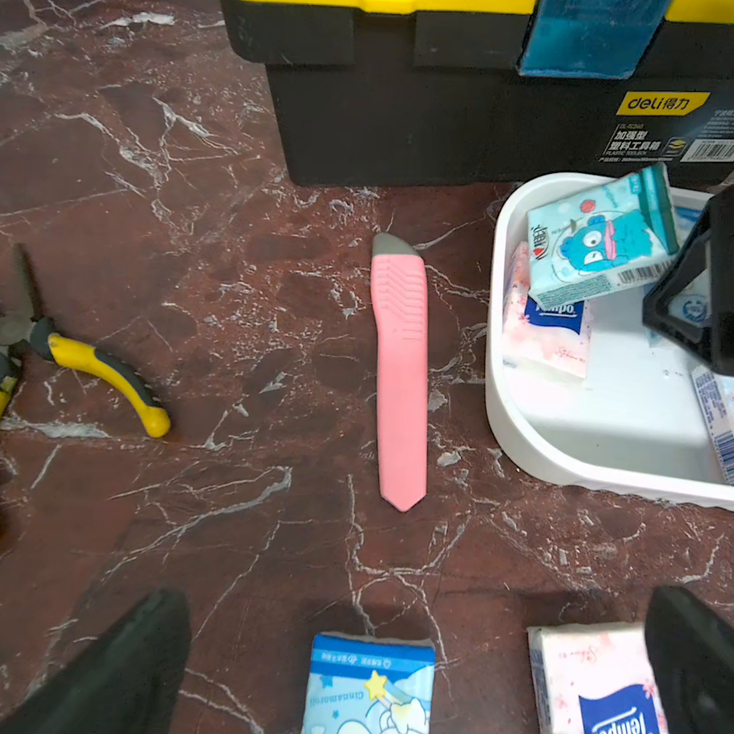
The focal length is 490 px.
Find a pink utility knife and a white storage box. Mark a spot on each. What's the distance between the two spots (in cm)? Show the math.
Pink utility knife: at (398, 372), depth ≈ 27.6 cm
White storage box: at (700, 495), depth ≈ 20.6 cm
Gap in the image plane ≈ 13.7 cm
Depth gap = 27.6 - 20.6 = 7.0 cm
Total distance = √(gap in the image plane² + depth gap²) = √(13.7² + 7.0²) = 15.4 cm
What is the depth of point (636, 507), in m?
0.27
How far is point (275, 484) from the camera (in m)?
0.25
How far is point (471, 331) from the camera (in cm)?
30.5
